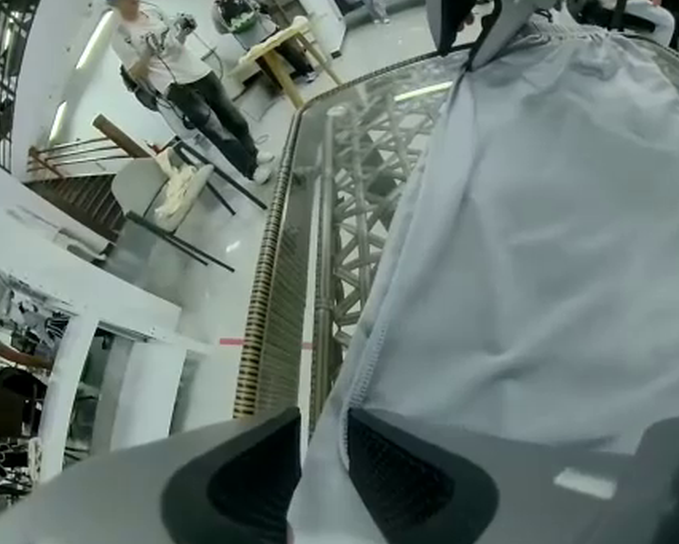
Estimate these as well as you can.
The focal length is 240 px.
From where this photo was taken, how far away is point (x=211, y=324)? -> approx. 48 inches
what depth is point (x=333, y=193) at -> approx. 8 inches
What depth would a depth sensor at the camera report for point (x=212, y=353)? -> approx. 44 inches
Am I right that point (x=185, y=198) is closer to the camera than point (x=397, y=139), or not? -> no
In this photo, does point (x=338, y=331) lie less than 8.7 inches from the point the shot was taken from? -> yes
